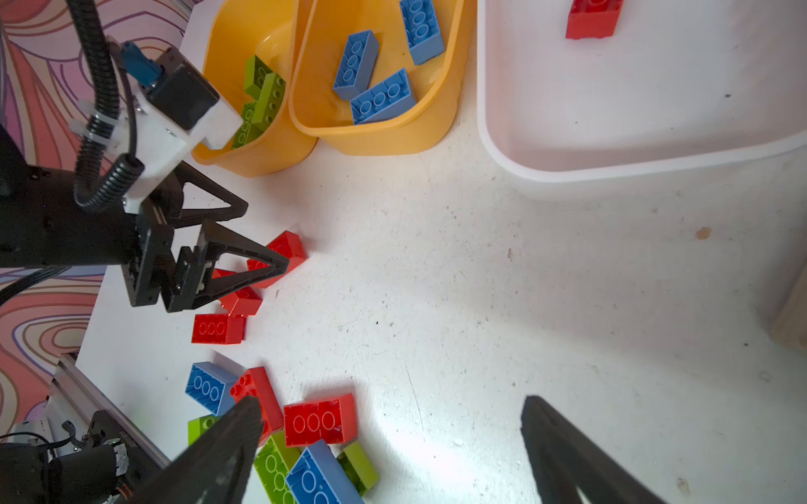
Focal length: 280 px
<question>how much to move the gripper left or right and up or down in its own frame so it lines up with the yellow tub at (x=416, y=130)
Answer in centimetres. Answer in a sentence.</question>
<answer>It's 2.6 cm right and 6.5 cm up in the gripper's frame.</answer>
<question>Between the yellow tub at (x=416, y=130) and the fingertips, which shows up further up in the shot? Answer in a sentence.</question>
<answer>The yellow tub at (x=416, y=130) is further up in the shot.</answer>
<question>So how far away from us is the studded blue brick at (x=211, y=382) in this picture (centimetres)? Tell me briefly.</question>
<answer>31.1 cm.</answer>
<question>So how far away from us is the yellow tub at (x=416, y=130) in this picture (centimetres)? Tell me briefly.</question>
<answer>23.1 cm.</answer>
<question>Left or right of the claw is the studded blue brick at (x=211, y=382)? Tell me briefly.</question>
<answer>Left.</answer>
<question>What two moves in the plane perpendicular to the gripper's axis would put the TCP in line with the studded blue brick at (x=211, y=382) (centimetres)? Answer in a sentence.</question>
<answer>Move 19.1 cm left and 17.4 cm down.</answer>
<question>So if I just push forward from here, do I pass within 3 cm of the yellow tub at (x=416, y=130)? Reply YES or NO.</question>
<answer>NO</answer>
